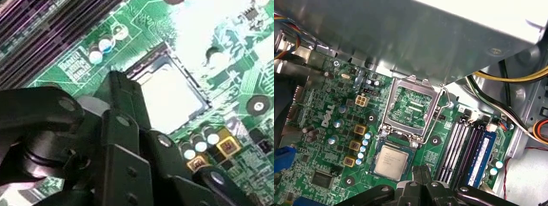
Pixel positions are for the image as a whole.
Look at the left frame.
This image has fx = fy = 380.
If you measured from the camera, would point <98, 161> or the cpu @ <168, 93> be closer?
Point <98, 161>.
Let me know whether point <231, 27> is farther from the camera than 100 mm. Write 1 for yes and 0 for no.
1
Work out how far point <186, 45> is from point <98, 161>. Report lengths in millimeters. Roughly is fine.
102 mm.
What is the distance between the camera and point <43, 45>? Report lengths in millimeters. Roughly is fine.
171 mm.
Point <14, 34> or point <184, 120>: which one is farther away from the camera?
Point <184, 120>.
Point <184, 120> to the cpu @ <168, 93>, how far? Report lengths in millimeters. Roughly is fine.
18 mm.
